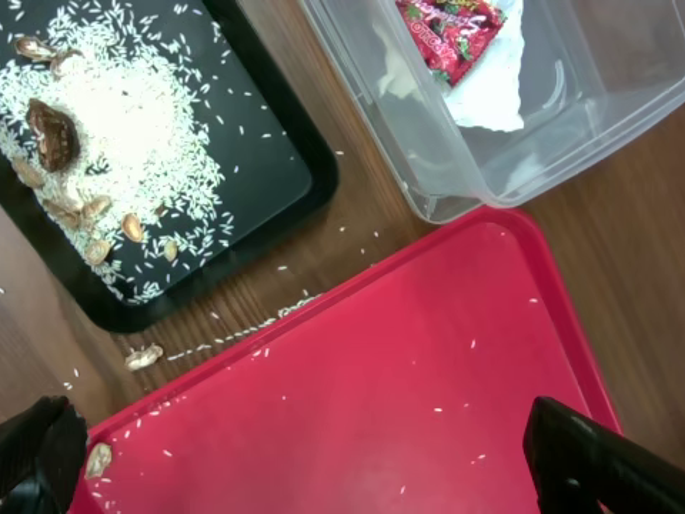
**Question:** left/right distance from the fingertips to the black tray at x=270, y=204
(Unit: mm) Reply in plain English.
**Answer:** 25 mm to the left, roughly.

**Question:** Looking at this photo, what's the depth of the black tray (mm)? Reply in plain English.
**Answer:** It's roughly 340 mm from the lens.

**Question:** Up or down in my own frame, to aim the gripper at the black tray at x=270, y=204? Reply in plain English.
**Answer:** Go down.

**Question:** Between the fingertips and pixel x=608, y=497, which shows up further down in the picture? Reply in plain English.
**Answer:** In the picture, pixel x=608, y=497 appears further down.

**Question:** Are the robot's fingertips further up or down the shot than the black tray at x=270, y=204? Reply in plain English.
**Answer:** In the shot, the robot's fingertips appear further down.

